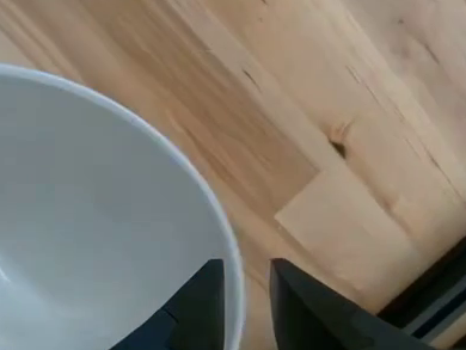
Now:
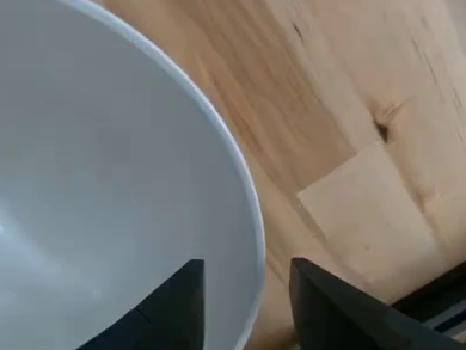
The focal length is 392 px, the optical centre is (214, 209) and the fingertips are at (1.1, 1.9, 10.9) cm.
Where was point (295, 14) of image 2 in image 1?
[244, 63]
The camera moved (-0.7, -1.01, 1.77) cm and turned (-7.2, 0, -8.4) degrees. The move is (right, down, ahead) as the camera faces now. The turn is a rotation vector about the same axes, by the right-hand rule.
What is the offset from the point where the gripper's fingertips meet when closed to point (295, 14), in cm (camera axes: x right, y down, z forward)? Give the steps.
In image 1: (244, 63)
Lens distortion: small
Corrected for the turn = (244, 63) rotated by (7.2, 0, 8.4) degrees = (272, 10)
Shift in x = 272 - 295 = -23 px
Pixels from centre = 272 - 214 = 58 px
Depth = (focal length × move right - pixels from centre × move ahead) / shift = (392 × (-0.7) - 58 × 1.77) / (-23) = (-274.4 - 102.66) / (-23) = -377.06 / (-23) = 16.4 cm
Right of the camera = (x - centre x) × depth / focal length = (295 - 214) × 16.4 / 392 = 3.4 cm
Down from the camera = (y - centre y) × depth / focal length = (14 - 209) × 16.4 / 392 = -8.2 cm
From the fingertips = (right, down, depth) - fingertips = (3.4, -8.2, 16.4) - (1.1, 1.9, 10.9) = (2.3, -10.1, 5.5) cm
Would the fingertips close on that exact spot? no
